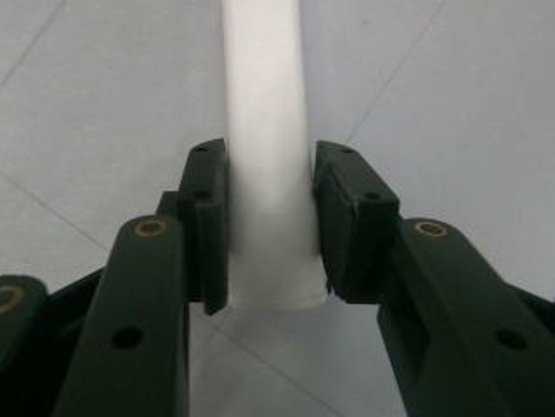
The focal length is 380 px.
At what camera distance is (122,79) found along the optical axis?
0.107 metres

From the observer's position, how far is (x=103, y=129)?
106 millimetres

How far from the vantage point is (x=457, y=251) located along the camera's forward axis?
2.93 inches

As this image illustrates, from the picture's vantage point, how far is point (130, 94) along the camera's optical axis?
10.7 cm

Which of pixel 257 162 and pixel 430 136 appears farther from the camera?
pixel 430 136

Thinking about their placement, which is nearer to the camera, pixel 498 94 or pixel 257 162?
pixel 257 162

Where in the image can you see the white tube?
(266, 131)

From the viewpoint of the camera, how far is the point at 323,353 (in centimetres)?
11.3

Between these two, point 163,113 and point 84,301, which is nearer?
point 84,301

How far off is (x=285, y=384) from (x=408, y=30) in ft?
0.367

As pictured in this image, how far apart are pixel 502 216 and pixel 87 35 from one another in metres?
0.135

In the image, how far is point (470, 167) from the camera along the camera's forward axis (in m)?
0.118

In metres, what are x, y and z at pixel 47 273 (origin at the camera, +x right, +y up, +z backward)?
(-0.067, -0.019, -0.104)

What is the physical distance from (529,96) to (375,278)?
8.2 centimetres

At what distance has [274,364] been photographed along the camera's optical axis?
11.1 cm

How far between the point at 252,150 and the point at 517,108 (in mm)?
86

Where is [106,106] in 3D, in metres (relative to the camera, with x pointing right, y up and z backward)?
(-0.050, 0.030, -0.106)

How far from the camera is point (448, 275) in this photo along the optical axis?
6.8 centimetres
